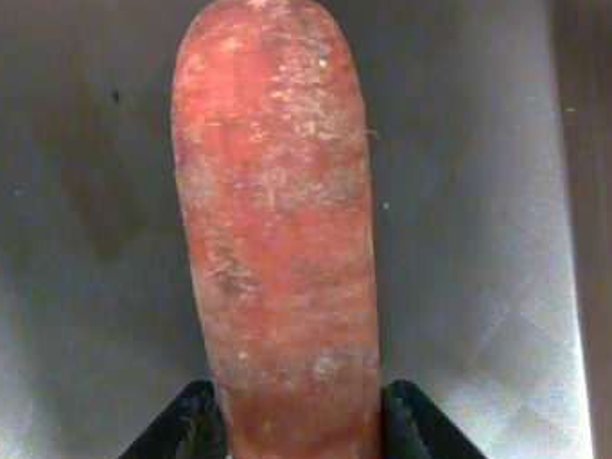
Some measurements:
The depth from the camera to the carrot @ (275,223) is 7.6 centimeters.
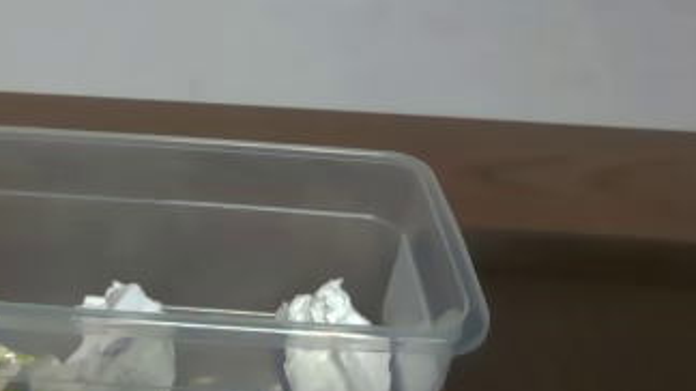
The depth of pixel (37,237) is 33.4 centimeters.
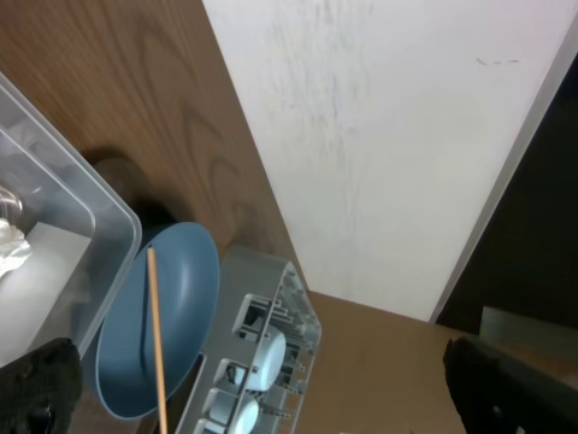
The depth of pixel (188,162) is 46.5 centimeters.
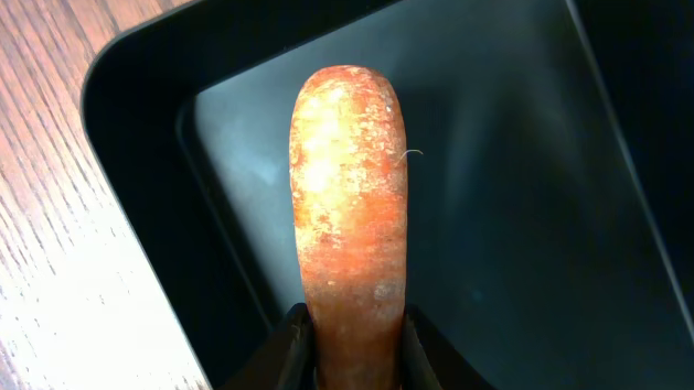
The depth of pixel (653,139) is 13.5 centimeters.
